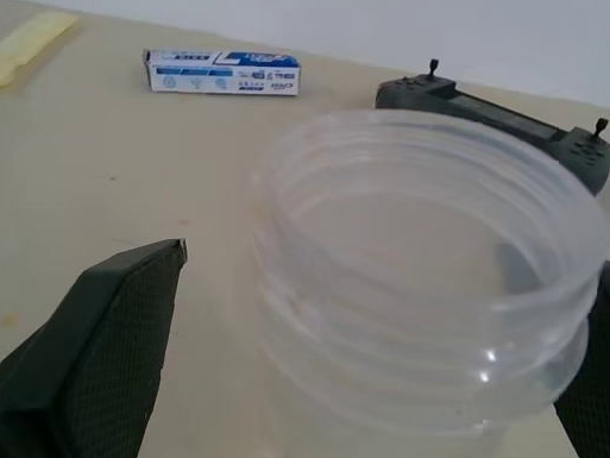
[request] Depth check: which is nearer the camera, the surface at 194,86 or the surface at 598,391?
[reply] I'd say the surface at 598,391.
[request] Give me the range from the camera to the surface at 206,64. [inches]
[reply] Maybe 19.6 inches.
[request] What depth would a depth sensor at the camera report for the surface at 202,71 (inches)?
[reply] It's 19.6 inches away.
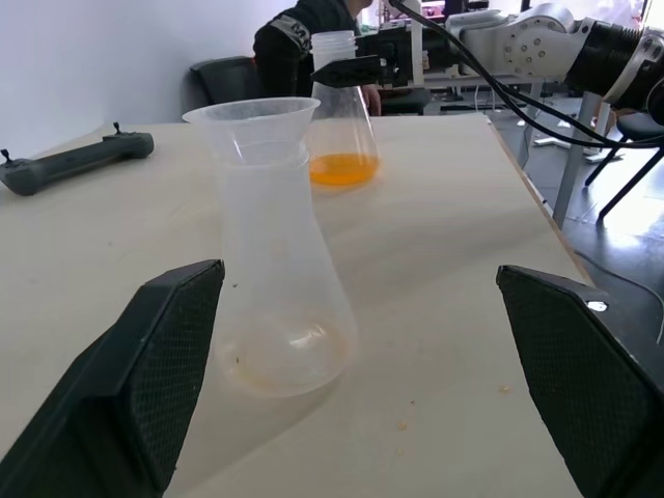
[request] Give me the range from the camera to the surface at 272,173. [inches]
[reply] Maybe 6.4 inches.
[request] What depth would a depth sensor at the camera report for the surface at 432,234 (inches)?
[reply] It's 14.8 inches away.
